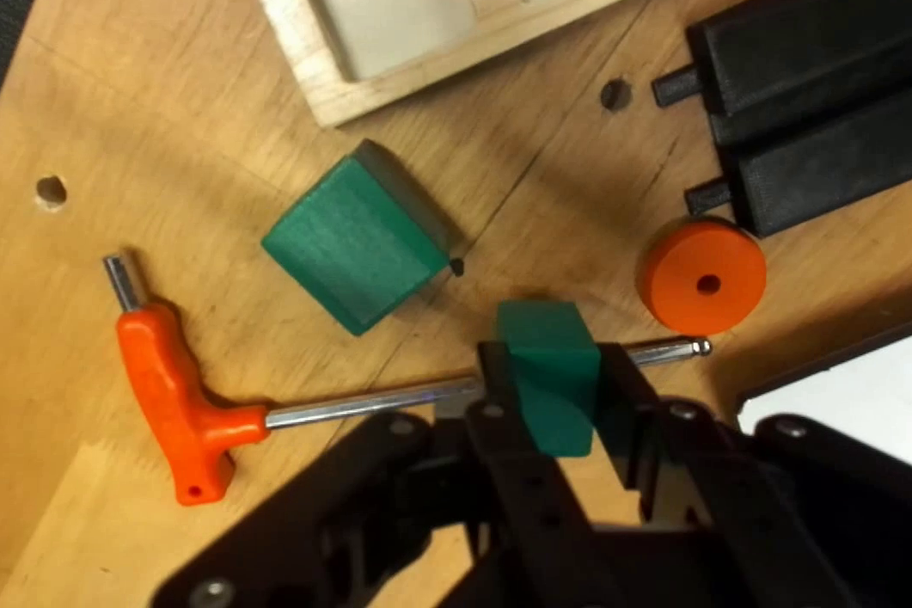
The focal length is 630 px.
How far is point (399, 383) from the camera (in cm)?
22.2
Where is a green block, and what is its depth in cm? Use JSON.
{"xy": [553, 380], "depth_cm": 16.5}
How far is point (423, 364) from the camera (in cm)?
21.8
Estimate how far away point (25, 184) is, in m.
0.195
